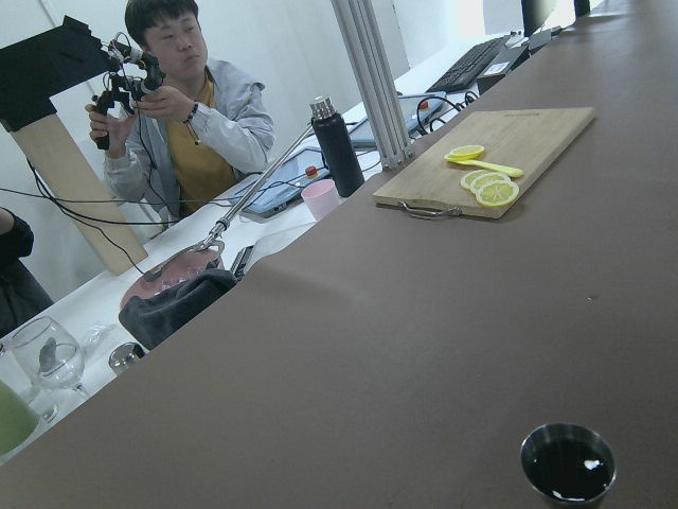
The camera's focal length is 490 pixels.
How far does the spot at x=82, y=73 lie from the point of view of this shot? 43.7 inches
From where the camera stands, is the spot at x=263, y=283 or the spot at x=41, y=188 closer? The spot at x=263, y=283
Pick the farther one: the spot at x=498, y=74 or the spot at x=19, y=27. The spot at x=19, y=27
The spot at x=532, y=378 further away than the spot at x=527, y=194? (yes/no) No
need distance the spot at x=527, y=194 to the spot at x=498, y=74 28.8 inches
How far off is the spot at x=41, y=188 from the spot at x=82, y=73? 11.1 inches
